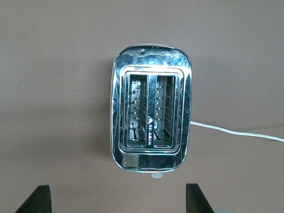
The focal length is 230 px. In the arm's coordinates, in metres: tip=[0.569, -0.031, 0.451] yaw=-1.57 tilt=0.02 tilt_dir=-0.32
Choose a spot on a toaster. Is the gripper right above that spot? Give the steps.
Toaster: pixel (150, 110)
Going straight down, the gripper lands at: (125, 121)
Gap right in the picture ≈ 0.047 m
Gap up in the picture ≈ 0.022 m
Picture right, in the arm's axes = (cos(yaw), sin(yaw)) = (cos(-1.57), sin(-1.57)) = (0.001, -1.000)
Picture up, in the arm's axes = (-sin(yaw), cos(yaw)) = (1.000, 0.001)
Move = gap right * picture right + gap up * picture up = 0.047 * (0.001, -1.000) + 0.022 * (1.000, 0.001) = (0.022, -0.047) m
Goal = tip + move = (0.569, -0.031) + (0.022, -0.047) = (0.591, -0.078) m
Length of the move = sqrt(0.022^2 + (-0.047)^2) = 0.052 m
Lined up (within 0.02 m)? 0.052 >= 0.02, so no
